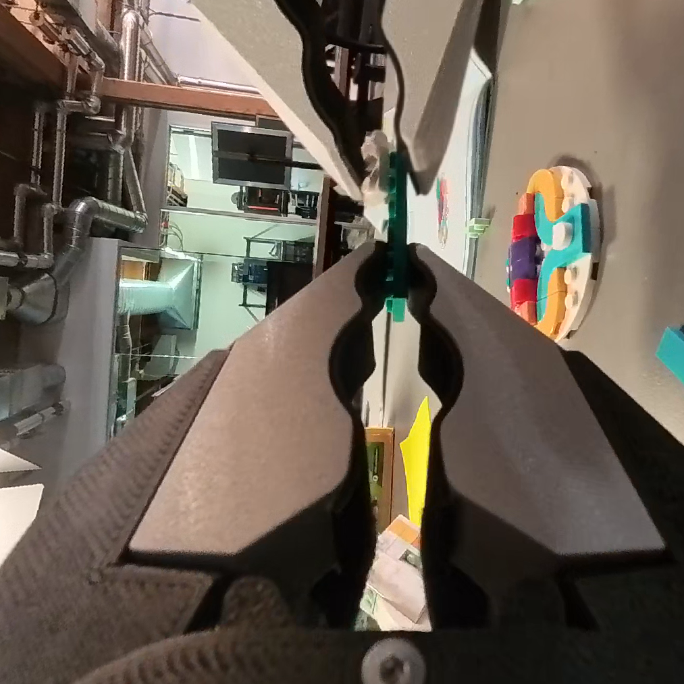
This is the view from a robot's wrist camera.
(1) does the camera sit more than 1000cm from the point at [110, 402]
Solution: no
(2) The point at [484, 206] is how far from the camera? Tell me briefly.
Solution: I'd estimate 26.1cm.
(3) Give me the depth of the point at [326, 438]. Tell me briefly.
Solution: It's about 8.1cm away.
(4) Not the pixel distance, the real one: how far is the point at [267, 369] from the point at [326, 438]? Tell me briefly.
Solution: Best guess: 1.9cm.
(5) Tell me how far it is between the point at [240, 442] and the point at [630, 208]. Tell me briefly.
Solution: Best guess: 12.1cm.
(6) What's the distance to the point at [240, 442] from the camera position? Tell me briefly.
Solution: Close to 8.2cm.
